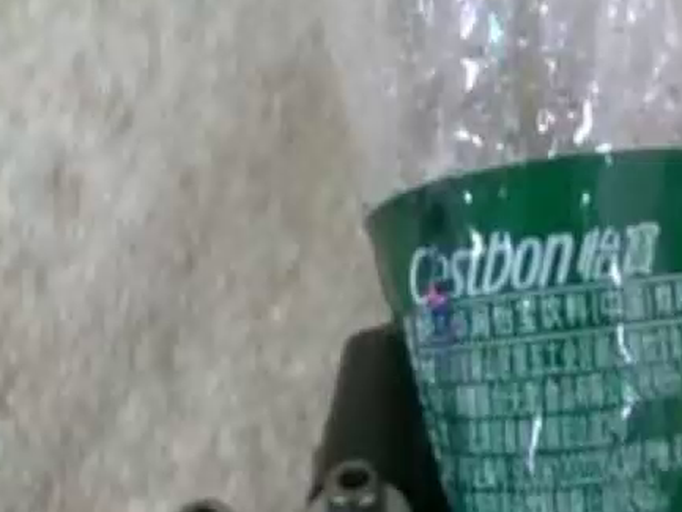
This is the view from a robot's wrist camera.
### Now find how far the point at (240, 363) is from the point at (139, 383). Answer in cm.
2 cm.

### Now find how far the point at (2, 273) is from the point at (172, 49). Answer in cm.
5 cm.

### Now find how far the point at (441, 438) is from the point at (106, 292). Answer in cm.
8 cm.

